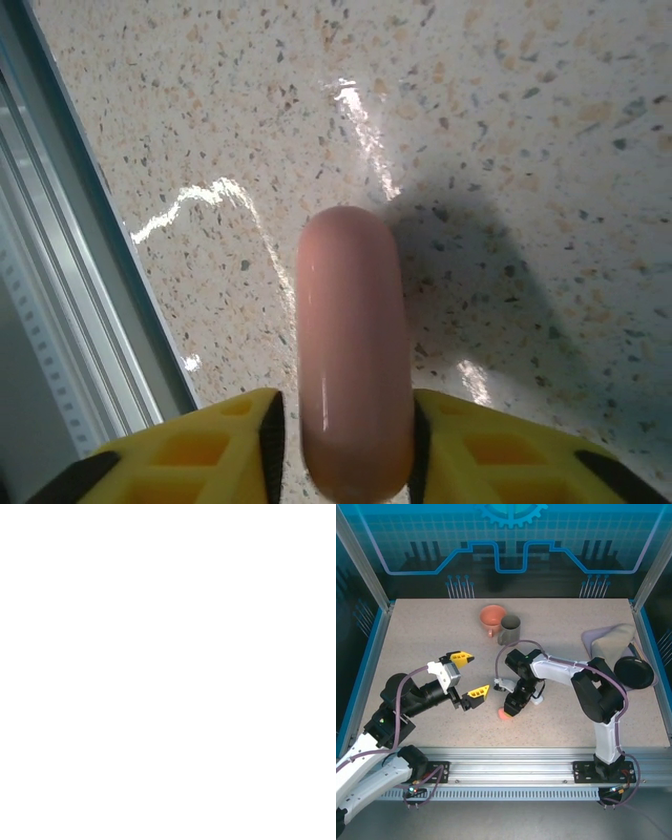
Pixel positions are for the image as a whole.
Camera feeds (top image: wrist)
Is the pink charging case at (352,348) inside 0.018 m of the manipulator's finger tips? Nope.
